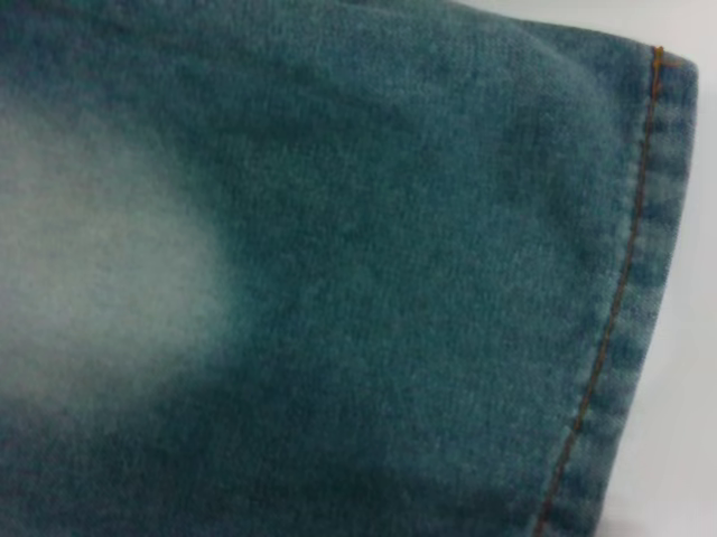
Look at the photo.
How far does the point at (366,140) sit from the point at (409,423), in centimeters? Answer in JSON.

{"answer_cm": 9.0}

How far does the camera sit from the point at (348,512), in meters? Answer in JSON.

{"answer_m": 0.198}

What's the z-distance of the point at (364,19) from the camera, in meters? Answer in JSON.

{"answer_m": 0.212}

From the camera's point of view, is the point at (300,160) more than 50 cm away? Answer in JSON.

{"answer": false}

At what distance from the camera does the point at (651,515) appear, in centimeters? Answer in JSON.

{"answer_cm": 20.1}

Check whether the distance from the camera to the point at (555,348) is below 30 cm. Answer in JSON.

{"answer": true}

